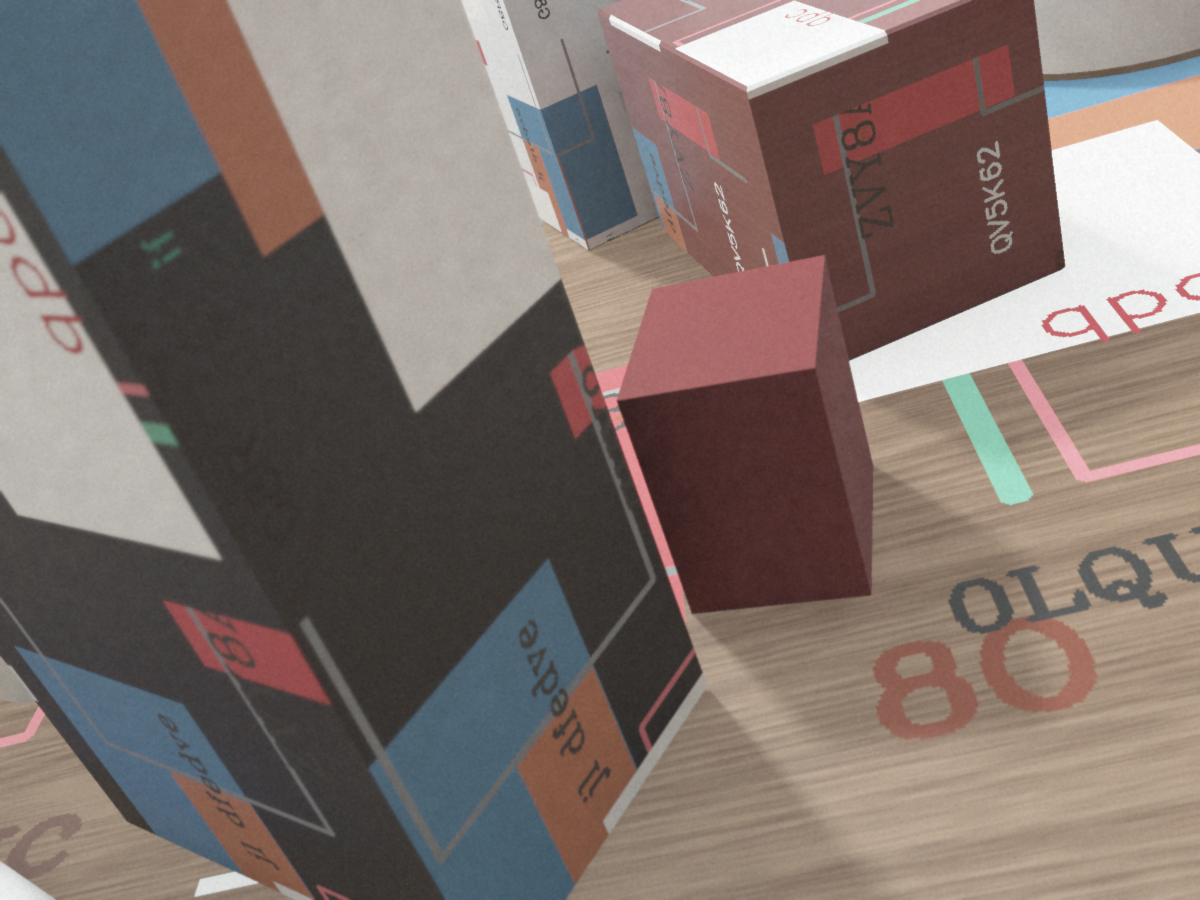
Q1. camera to the block @ (753, 438) distance pls
(Unit: mm)
A1. 212

Q2. Depth of the box @ (849, 145) minus depth of the spot at pixel (828, 381) (mm)?
A2. 57

Q3. Say the depth of the spot at pixel (889, 269). (Unit: mm)
A3. 288

Q4. Please compute the straight-line distance between the block @ (753, 438) and the box @ (849, 145). (Unit: mm)
A4. 93

Q5. Along the viewing direction, how far away is the spot at pixel (304, 439) (mm)?
A5. 142

Q6. Find the depth of the spot at pixel (142, 697). (Unit: mm)
A6. 186

Q7. Compute the depth of the spot at pixel (248, 351) in camera coordinates. (Unit: mm)
A7. 135

